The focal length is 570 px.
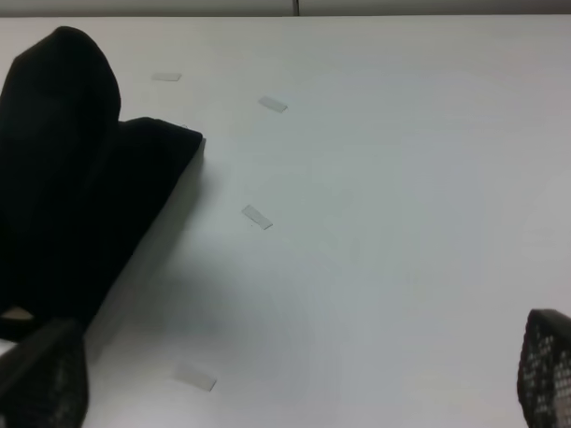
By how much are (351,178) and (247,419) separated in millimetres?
226

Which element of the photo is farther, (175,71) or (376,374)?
(175,71)

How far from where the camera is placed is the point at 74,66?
0.347m

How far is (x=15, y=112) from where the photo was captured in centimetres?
34.4

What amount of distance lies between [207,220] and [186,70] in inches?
8.49

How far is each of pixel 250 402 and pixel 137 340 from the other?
0.098 meters

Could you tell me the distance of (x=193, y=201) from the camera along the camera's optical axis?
505 millimetres

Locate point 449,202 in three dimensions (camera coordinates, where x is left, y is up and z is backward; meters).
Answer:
(-0.139, 0.010, -0.483)

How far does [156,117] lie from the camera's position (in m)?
0.580

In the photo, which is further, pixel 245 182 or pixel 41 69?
pixel 245 182

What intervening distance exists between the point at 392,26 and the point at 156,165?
1.084ft

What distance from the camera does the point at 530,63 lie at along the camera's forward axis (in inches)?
23.15

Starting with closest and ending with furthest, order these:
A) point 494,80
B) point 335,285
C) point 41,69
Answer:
point 41,69 < point 335,285 < point 494,80

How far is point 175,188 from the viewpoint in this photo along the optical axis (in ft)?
1.696

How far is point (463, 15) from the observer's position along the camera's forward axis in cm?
65.0

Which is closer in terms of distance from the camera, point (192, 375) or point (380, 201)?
point (192, 375)

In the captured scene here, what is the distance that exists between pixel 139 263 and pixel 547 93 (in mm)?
415

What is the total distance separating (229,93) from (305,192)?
6.33 inches

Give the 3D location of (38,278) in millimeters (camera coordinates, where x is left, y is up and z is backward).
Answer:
(173, -45, -403)

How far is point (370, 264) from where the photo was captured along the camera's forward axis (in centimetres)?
44.9

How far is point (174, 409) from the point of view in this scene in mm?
389

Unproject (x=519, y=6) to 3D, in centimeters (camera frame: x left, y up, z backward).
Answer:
(-26.5, 23.6, -65.1)

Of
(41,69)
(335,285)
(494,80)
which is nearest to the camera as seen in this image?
(41,69)
